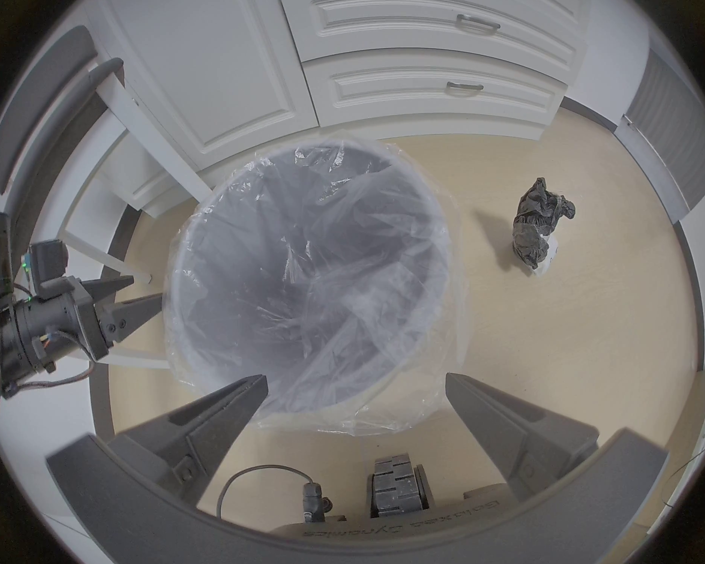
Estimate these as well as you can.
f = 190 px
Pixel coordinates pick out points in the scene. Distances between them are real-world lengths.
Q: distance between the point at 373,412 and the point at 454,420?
13.8 cm
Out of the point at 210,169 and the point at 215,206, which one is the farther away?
the point at 210,169
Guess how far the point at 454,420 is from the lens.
26.2 cm
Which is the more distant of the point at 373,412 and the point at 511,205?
the point at 511,205
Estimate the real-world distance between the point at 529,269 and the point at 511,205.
17.4 cm
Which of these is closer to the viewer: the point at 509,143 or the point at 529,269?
the point at 529,269
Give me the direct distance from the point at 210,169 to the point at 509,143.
98.7 cm
